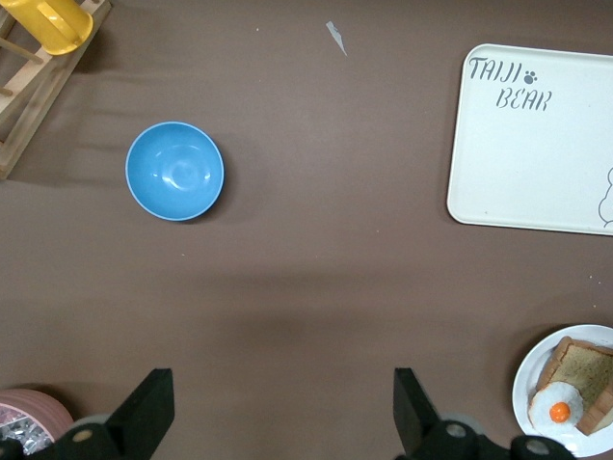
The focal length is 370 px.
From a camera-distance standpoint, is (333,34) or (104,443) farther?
(333,34)

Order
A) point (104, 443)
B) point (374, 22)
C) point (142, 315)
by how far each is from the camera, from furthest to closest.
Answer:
point (142, 315) > point (374, 22) > point (104, 443)

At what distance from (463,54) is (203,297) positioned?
1.759 feet

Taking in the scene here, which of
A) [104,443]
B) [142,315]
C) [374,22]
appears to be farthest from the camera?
[142,315]

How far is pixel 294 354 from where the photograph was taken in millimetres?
591

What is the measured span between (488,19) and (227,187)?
1.499 feet

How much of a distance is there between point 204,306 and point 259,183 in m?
0.209

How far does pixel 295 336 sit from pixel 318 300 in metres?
0.068

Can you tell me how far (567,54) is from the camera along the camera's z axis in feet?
1.802

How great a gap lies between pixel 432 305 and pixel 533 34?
1.417ft

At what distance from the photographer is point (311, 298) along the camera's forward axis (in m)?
0.583

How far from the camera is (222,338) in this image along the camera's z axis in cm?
58.7

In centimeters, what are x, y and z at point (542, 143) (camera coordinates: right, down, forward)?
(35.9, -13.2, 56.3)

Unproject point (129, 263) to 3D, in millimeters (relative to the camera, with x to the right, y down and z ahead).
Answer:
(-273, 52, 574)

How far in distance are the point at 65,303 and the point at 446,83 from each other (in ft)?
2.213

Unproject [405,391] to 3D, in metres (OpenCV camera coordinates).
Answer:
(0.034, 0.056, 0.129)

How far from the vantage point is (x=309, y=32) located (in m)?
0.545

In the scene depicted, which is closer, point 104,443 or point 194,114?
point 104,443

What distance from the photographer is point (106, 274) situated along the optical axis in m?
0.576

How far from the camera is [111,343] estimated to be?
0.587 m

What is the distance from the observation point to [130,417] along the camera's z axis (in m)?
0.115

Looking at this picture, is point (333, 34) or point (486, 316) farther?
point (486, 316)

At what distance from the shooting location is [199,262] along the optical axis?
0.575 m
